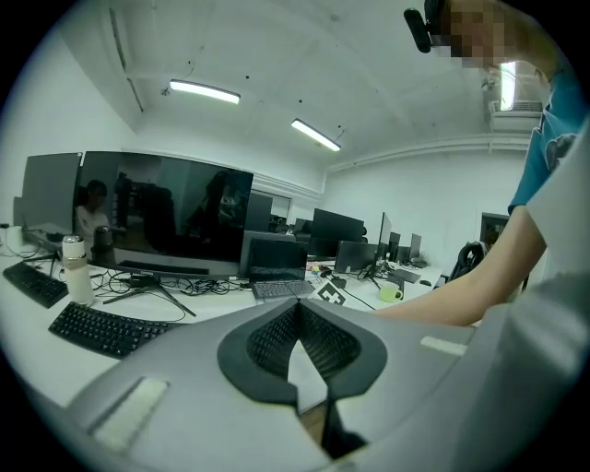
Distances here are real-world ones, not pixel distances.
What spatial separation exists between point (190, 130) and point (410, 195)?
15.465 feet

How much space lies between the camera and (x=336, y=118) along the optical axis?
2.289 metres

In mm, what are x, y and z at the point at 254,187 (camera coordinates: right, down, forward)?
(-1071, -1178, 3421)

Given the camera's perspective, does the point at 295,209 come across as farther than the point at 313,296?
Yes

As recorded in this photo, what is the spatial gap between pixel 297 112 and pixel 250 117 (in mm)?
1047

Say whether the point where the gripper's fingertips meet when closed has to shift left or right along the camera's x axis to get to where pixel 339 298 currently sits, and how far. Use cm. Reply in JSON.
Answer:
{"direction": "right", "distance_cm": 7.7}

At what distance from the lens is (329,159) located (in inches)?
148.40

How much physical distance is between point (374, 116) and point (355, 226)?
2460 millimetres

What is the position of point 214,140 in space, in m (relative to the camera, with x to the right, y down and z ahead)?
(-1.796, -2.031, 2.459)

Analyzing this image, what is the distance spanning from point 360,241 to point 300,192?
2.880 meters

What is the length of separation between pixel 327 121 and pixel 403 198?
7.225 ft

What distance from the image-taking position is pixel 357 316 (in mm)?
68

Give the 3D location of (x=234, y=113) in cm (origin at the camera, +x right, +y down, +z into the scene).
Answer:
(-133.8, -259.2, 232.1)

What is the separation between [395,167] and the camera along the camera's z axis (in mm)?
2430

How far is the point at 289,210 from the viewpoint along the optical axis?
4.068m

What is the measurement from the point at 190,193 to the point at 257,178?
3031mm

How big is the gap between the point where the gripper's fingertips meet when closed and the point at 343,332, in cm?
5.4

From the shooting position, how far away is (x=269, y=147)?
10.092 ft

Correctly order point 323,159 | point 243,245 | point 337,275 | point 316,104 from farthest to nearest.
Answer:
1. point 323,159
2. point 316,104
3. point 337,275
4. point 243,245

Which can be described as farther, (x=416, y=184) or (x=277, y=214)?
(x=277, y=214)

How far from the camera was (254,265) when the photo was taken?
2.071 ft

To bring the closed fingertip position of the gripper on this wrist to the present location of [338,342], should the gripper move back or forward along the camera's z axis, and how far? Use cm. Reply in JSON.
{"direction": "back", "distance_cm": 5.0}

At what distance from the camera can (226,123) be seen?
8.145 ft

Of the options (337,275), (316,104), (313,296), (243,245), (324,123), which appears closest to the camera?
(313,296)

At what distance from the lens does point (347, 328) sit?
58 mm

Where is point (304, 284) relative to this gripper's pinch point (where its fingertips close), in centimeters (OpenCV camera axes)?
(3.6, 21.6, 59.1)

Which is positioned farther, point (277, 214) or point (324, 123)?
point (277, 214)
